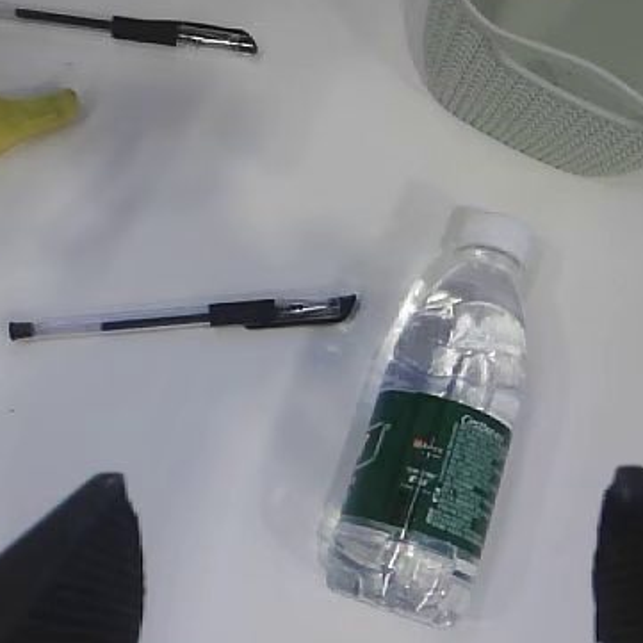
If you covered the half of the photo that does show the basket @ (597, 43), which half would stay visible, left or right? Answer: left
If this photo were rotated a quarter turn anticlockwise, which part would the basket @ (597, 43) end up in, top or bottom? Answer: top
